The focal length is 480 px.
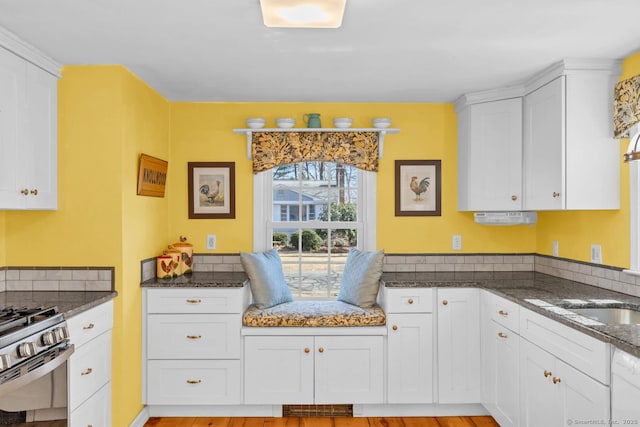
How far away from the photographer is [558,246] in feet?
11.5

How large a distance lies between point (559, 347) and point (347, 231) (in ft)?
6.47

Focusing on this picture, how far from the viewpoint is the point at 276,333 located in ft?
10.6

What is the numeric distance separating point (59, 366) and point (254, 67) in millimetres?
1924

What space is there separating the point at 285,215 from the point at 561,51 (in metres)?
2.27

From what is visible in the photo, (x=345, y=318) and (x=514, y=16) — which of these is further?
(x=345, y=318)

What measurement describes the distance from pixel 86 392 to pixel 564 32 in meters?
3.06

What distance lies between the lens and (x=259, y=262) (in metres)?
3.46

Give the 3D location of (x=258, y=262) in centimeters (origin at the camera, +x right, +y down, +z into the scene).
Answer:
(-44, 35, 345)

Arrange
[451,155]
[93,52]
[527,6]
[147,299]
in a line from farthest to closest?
[451,155], [147,299], [93,52], [527,6]

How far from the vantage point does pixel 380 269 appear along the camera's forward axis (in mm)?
3480

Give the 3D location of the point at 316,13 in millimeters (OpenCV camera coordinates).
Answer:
(-15, -833, 1998)

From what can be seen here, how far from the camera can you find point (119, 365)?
2904 millimetres

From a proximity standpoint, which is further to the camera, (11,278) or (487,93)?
(487,93)

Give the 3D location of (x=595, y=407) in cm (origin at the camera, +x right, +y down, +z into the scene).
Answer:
(112, 79, 196)

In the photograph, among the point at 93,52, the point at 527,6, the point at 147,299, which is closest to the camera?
the point at 527,6

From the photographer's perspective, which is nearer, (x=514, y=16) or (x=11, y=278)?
(x=514, y=16)

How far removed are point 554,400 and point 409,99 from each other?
2315mm

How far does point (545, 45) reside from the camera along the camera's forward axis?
258 centimetres

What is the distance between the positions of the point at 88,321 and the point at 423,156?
8.69ft

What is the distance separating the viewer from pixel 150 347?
3.23 m

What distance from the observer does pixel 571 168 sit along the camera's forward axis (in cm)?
285

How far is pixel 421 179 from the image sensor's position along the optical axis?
3.85 metres
